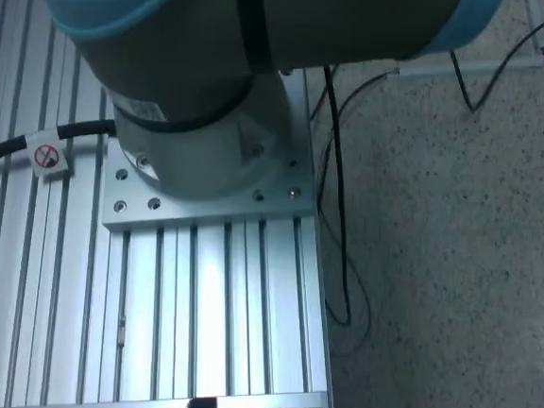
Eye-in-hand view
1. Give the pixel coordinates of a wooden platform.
not found
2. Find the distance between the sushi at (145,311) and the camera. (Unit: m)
can't see any sushi
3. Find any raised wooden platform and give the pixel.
raised wooden platform not found
